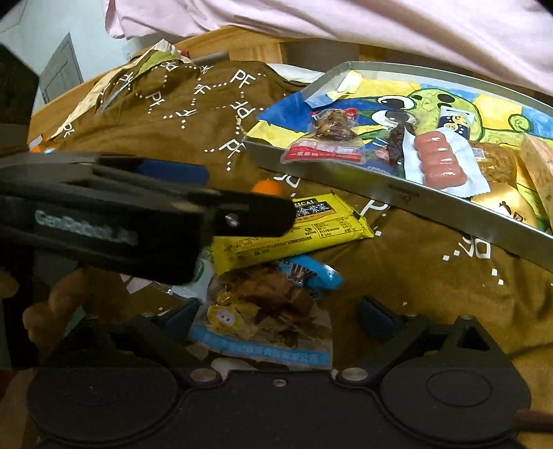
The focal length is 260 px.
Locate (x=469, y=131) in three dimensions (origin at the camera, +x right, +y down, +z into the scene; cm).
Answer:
(19.8, -11.2, 19.8)

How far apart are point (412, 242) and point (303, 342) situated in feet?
0.336

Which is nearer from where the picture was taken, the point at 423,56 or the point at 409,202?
the point at 409,202

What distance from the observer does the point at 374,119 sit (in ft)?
0.853

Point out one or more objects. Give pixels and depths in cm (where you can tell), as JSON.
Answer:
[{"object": "yellow pack", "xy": [294, 227]}, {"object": "box", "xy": [397, 193], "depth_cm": 17.1}]

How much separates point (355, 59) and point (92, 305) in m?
0.480

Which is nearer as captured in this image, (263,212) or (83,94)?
(263,212)

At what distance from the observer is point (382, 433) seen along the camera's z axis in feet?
0.119

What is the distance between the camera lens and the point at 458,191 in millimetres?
155

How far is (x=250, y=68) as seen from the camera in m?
0.340

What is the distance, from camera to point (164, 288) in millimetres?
161

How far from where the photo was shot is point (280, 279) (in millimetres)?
152

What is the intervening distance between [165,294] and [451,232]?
0.675ft

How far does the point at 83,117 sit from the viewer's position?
310mm

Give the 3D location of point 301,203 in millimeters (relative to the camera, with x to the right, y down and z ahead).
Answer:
(16, -26, 188)

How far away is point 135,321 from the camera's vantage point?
0.078m

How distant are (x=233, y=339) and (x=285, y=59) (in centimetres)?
46.9

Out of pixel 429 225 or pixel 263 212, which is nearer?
pixel 263 212
